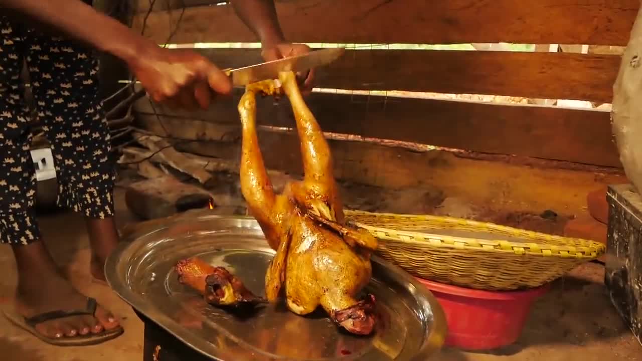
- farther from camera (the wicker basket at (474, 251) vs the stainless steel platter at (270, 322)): The wicker basket
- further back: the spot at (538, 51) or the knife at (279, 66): The spot at (538, 51)
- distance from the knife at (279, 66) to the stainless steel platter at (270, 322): 43 cm
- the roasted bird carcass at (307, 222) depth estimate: 121 cm
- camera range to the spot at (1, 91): 148 cm
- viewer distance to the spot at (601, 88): 182 cm
